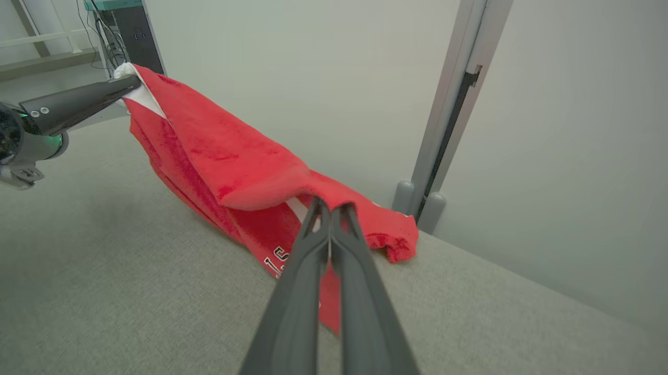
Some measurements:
i need the depth for the point at (550, 157) about 40.6 centimetres
The grey post seen at (443, 129) is how far from the camera? about 49.5 centimetres
depth check: the point at (592, 28) beyond the point at (462, 55)? (yes/no) no
The point at (442, 226) is how far from the camera? about 59.5 centimetres
What's the depth of the point at (556, 120) in this frame? about 37.9 centimetres
what depth is the point at (303, 125) at about 68.5 centimetres
the depth at the point at (279, 58)? about 62.5 centimetres
The point at (550, 157) and the grey post seen at (443, 129): distance? about 17.8 centimetres
